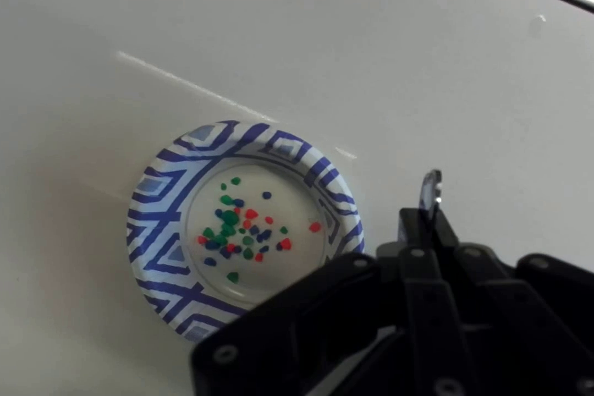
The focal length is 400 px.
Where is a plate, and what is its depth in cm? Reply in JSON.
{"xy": [245, 218], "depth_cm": 27.8}
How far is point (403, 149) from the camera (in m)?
0.265
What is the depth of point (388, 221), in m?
0.274
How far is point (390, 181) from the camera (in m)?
0.269
